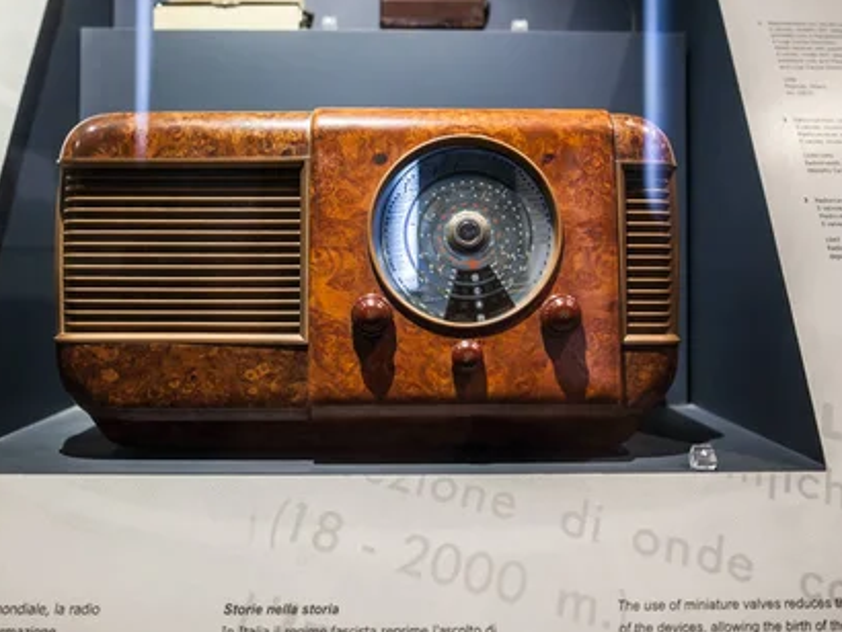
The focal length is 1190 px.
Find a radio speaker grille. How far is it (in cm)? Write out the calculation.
Location: (183, 251)
Edges: (62, 249), (302, 253)
Apparent size = √((302 - 62)² + (253 - 249)²) = 240 px
True size ≈ 10.9 cm
Distance from the camera = focal length × true size / apparent size = 1190 × 10.9 / 240 = 54.0 cm
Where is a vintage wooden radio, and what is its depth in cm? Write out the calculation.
Location: (370, 269)
Edges: (62, 269), (672, 275)
Apparent size = √((672 - 62)² + (275 - 269)²) = 610 px
True size ≈ 27.5 cm
Distance from the camera = focal length × true size / apparent size = 1190 × 27.5 / 610 = 53.6 cm
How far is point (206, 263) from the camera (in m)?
0.540
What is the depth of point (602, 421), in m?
0.543
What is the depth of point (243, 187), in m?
0.543
